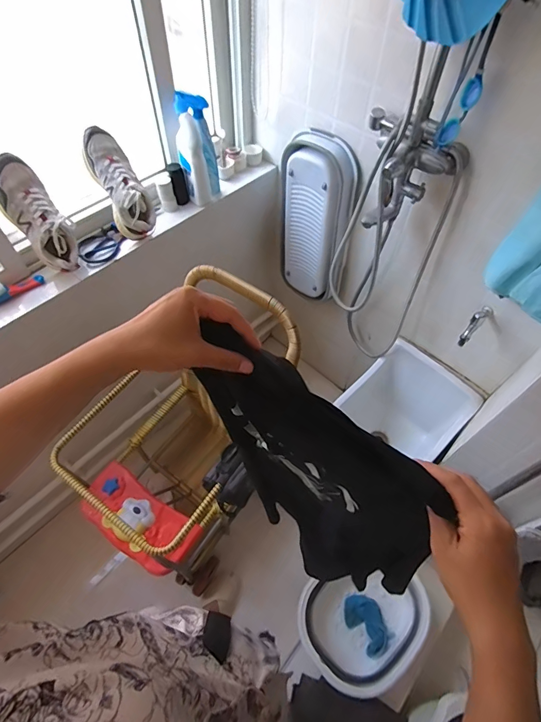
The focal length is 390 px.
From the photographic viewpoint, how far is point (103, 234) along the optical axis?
3.239 feet

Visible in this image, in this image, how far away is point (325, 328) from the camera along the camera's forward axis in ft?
5.193

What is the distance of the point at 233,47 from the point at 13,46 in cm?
50.0

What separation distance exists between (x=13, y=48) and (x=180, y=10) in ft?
1.274

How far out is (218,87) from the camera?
1.070 m

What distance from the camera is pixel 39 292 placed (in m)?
0.891

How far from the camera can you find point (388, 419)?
51.44 inches

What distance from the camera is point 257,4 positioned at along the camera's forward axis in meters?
0.911

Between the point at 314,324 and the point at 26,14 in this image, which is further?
the point at 314,324

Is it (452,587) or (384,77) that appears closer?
(452,587)

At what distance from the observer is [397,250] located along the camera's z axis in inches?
42.44

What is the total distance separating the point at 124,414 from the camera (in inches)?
52.70

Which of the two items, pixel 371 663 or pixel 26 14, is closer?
pixel 26 14

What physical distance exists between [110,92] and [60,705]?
122.7 centimetres

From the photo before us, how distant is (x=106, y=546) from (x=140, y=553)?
724 millimetres

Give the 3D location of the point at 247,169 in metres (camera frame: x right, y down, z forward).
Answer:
(-0.071, -0.574, 1.176)

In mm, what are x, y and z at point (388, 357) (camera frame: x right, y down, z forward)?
(383, -13, 1272)

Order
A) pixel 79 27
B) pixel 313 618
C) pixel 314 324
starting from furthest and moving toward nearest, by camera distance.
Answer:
1. pixel 314 324
2. pixel 313 618
3. pixel 79 27

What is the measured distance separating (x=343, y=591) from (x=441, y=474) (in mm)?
1032

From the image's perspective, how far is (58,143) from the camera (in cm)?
104.2

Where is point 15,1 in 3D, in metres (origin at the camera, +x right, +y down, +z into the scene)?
(-0.486, -0.686, 0.747)

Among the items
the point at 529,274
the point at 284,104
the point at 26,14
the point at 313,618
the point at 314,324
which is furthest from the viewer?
the point at 314,324

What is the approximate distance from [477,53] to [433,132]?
0.445 ft
